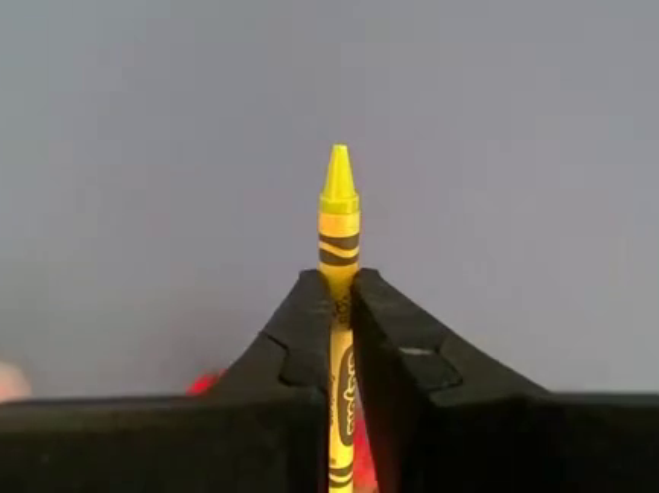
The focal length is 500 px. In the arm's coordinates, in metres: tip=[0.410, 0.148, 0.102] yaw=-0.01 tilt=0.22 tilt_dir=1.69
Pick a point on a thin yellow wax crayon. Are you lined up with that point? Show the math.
Thin yellow wax crayon: pixel (337, 235)
Spot straight below the gripper: (321, 227)
Gap right in the picture ≈ 0.000 m
Gap up in the picture ≈ 0.017 m
Picture right, in the arm's axes = (cos(yaw), sin(yaw)) = (cos(-0.01), sin(-0.01)) = (1.000, -0.010)
Picture up, in the arm's axes = (-sin(yaw), cos(yaw)) = (0.010, 1.000)
Move = gap right × picture right + gap up × picture up = 0.000 × (1.000, -0.010) + 0.017 × (0.010, 1.000) = (0.000, 0.017) m
Target = tip + move = (0.410, 0.148) + (0.000, 0.017) = (0.410, 0.165) m
Length of the move = √(0.000² + 0.017²) = 0.017 m
Lined up (within 0.02 m)? 0.017 < 0.02, so yes
